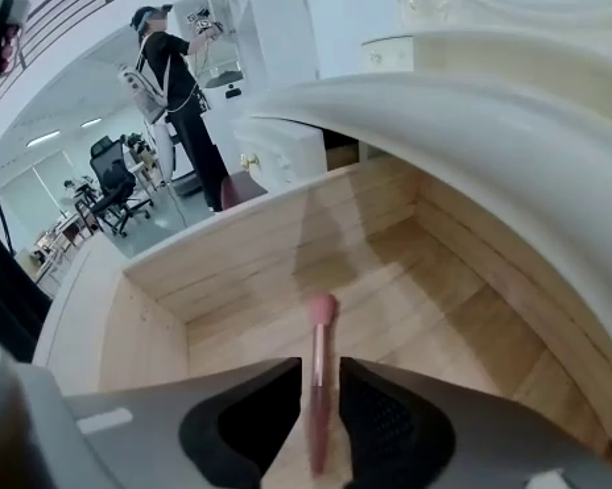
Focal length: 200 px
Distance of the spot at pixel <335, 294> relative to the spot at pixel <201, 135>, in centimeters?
153.5 cm
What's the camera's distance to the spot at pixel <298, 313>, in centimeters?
17.6 cm
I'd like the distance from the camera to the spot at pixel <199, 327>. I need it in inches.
7.0 in
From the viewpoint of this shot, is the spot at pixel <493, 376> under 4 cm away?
nope
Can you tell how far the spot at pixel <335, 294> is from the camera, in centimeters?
18.6 cm
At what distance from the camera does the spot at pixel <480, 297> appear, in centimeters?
15.6 cm
